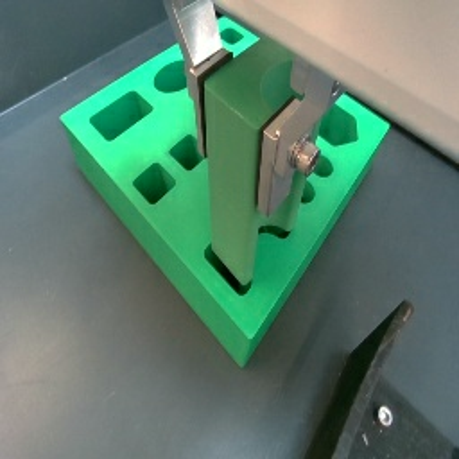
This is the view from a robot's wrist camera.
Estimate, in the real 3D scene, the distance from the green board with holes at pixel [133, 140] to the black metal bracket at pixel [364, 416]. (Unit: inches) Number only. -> 9.6
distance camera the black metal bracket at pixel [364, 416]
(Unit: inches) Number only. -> 7.7
